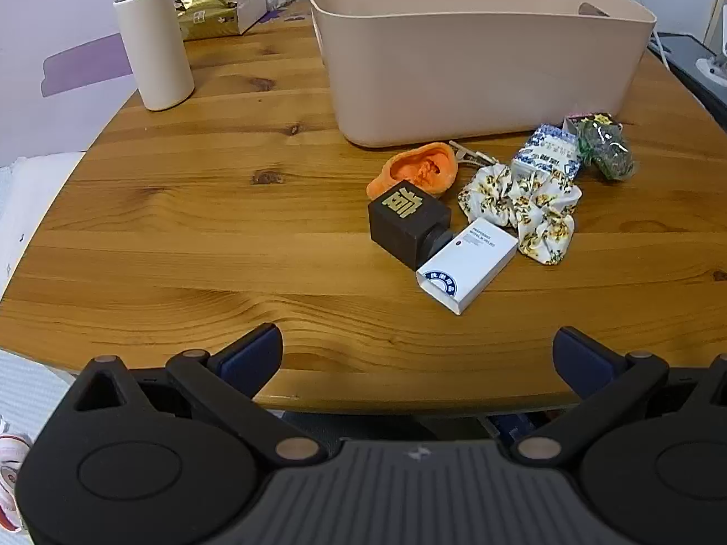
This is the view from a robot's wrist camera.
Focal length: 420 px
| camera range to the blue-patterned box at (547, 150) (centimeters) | 29.8 |
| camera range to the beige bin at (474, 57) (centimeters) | 26.5 |
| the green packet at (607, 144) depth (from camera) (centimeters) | 29.3 |
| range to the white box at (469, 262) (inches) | 9.3 |
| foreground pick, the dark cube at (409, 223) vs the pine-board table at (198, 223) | dark cube |
